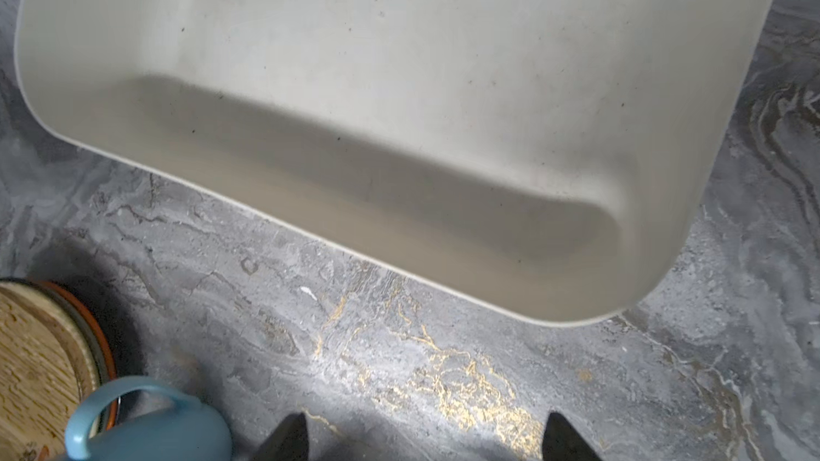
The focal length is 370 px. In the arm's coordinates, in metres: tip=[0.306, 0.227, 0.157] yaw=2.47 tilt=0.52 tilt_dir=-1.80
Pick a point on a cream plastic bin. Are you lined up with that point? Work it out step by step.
Cream plastic bin: at (454, 84)
Where the gripper would land: (473, 307)
Gap right in the picture ≈ -0.010 m
Gap up in the picture ≈ 0.134 m
Picture right, in the arm's axes = (cos(yaw), sin(yaw)) = (cos(2.47), sin(2.47)) = (-0.783, 0.622)
Picture up, in the arm's axes = (-sin(yaw), cos(yaw)) = (-0.622, -0.783)
Move = gap right * picture right + gap up * picture up = -0.010 * (-0.783, 0.622) + 0.134 * (-0.622, -0.783) = (-0.076, -0.111) m
New position = tip + move = (0.306, 0.227) + (-0.076, -0.111) = (0.230, 0.116) m
Length of the move = sqrt((-0.076)^2 + (-0.111)^2) = 0.135 m
Lined up (within 0.02 m)? 0.135 >= 0.02, so no
